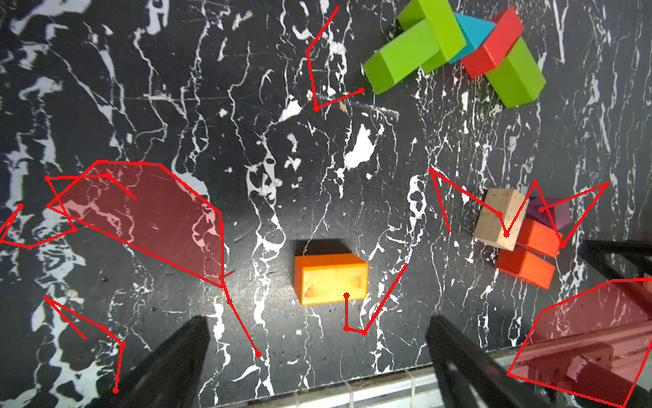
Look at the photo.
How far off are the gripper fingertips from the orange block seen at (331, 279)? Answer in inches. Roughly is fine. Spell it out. three inches
